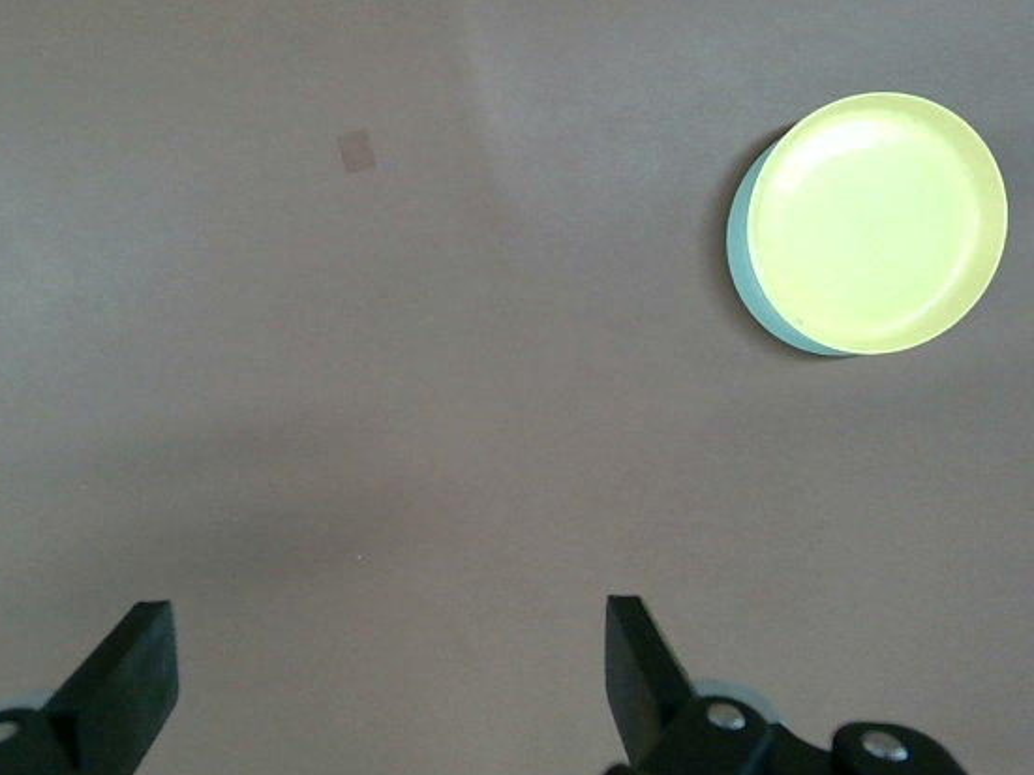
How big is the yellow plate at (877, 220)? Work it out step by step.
Physical span ≈ 18.4 cm
Edges: (788, 133), (965, 311)
Apparent span = sqrt((965 - 788)^2 + (311 - 133)^2) = 251 px
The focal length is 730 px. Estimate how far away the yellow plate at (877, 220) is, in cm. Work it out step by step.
Depth = focal length * physical span / apparent span = 730 * 18.4 / 251 = 53.5 cm
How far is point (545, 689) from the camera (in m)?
0.59
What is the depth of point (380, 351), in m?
0.56
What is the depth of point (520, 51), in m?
0.54
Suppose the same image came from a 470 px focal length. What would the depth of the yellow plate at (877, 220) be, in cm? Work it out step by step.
Depth = focal length * physical span / apparent span = 470 * 18.4 / 251 = 34.5 cm
